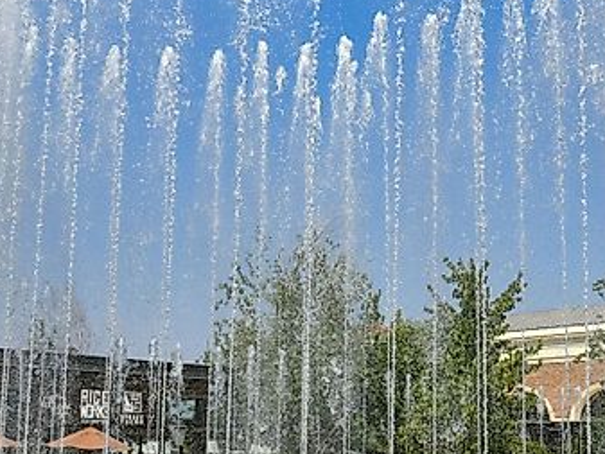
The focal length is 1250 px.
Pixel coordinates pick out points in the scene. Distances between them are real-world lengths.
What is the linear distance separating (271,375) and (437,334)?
5.42m

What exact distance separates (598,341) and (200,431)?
47.6 ft

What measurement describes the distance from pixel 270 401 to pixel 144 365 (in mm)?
4579

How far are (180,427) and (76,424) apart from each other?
3.22 meters

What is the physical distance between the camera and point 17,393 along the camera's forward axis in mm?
38966

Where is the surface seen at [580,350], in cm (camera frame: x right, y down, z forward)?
(1238, 553, 5486)

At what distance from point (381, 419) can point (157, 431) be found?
7.51 metres

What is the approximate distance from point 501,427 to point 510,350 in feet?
14.2

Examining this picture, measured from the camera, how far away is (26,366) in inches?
1527

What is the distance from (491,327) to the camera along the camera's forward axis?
38.5m

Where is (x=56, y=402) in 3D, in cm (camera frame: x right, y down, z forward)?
(-753, 542, 3985)

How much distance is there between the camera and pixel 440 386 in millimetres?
38320

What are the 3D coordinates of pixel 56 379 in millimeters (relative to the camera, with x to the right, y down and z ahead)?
(-7648, 4768, 40437)

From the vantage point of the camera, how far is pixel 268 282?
3883 cm

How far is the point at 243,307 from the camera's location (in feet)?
130

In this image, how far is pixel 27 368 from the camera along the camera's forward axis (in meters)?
39.0

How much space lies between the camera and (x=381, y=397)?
39.1 m

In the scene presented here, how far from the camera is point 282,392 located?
40.3 meters
